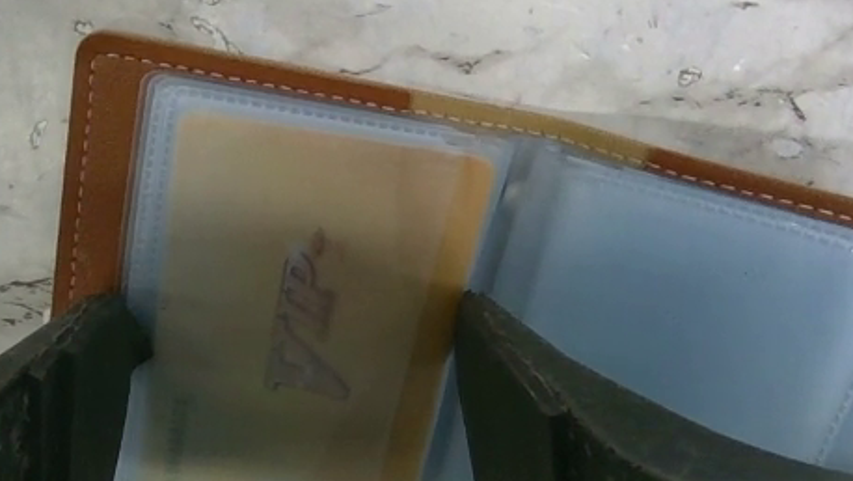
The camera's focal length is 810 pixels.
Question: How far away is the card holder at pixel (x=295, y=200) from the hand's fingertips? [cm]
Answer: 2.3

